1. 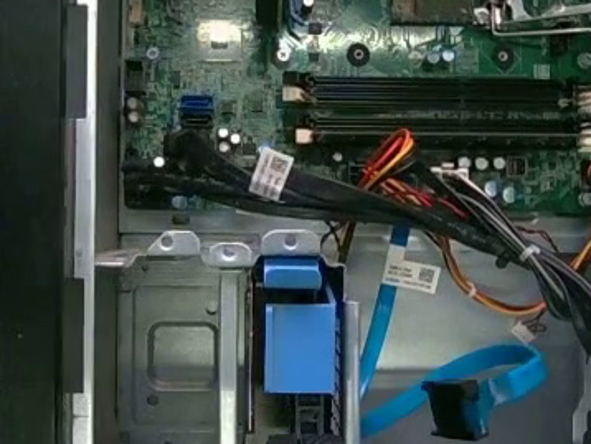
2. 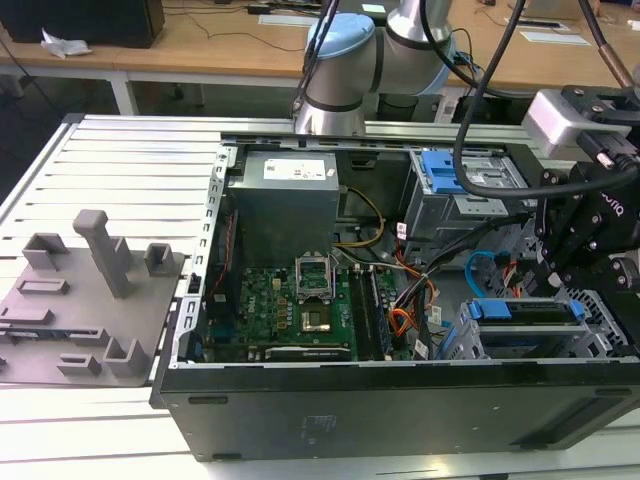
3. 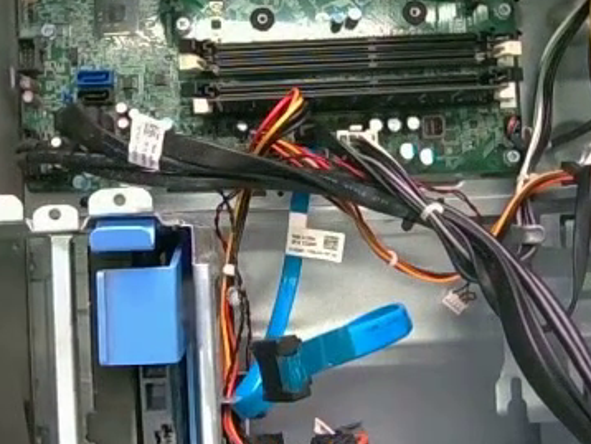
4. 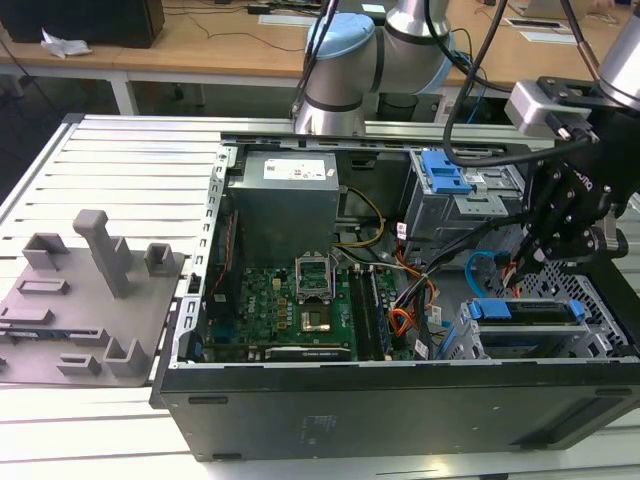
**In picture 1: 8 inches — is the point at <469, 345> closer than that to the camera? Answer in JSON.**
{"estimate": false}

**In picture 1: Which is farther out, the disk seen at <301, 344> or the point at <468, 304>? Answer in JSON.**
{"estimate": "point at <468, 304>"}

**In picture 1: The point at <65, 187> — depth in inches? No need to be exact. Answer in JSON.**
{"estimate_in": 7}

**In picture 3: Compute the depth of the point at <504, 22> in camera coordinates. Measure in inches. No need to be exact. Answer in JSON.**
{"estimate_in": 13}

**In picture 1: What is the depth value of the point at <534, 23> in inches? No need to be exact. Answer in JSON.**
{"estimate_in": 13}

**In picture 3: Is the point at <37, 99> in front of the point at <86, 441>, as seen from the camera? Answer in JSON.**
{"estimate": false}

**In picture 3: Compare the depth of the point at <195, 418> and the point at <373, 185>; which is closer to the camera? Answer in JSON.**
{"estimate": "point at <195, 418>"}

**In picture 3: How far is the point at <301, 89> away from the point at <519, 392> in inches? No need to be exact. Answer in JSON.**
{"estimate_in": 6}

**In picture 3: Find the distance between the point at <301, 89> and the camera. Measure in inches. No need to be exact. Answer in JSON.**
{"estimate_in": 12}

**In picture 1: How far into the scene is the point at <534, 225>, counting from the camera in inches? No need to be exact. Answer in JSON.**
{"estimate_in": 14}

